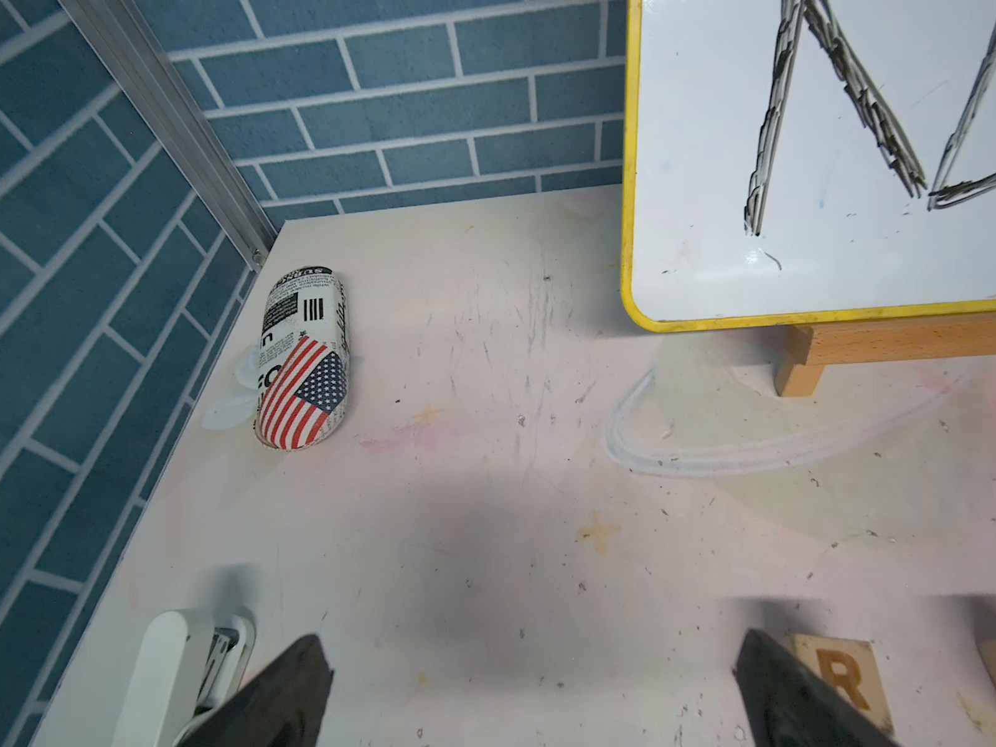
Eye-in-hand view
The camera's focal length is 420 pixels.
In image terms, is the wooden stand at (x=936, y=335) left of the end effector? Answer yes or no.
No.

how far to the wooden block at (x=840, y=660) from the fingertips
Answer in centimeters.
15.1 centimeters.

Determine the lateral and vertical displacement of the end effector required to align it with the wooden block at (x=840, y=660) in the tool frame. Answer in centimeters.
Right: 12.4 centimeters / down: 7.4 centimeters.

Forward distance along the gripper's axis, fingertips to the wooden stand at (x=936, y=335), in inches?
5.6 inches.

